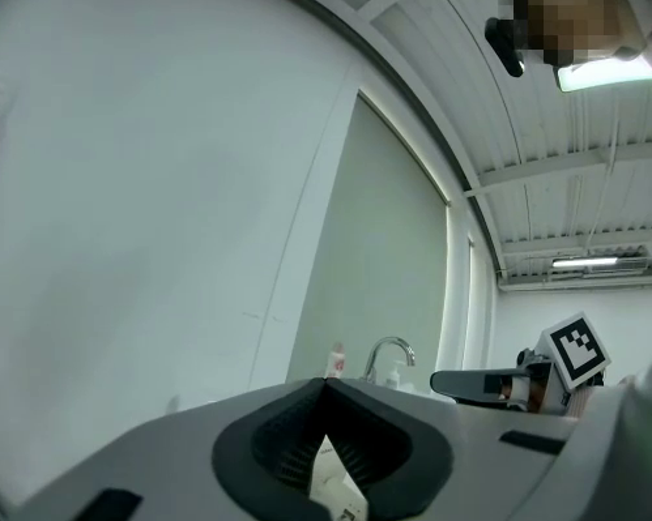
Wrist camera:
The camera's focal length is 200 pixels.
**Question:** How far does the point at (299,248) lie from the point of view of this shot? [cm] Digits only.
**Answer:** 52.2

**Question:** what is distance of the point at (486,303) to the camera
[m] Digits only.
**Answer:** 2.407

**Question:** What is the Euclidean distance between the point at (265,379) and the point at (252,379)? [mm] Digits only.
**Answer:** 32

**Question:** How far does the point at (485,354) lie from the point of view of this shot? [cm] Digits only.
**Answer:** 225.9

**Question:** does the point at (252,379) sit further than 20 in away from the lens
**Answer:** No.

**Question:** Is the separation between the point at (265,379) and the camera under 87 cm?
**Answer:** Yes.

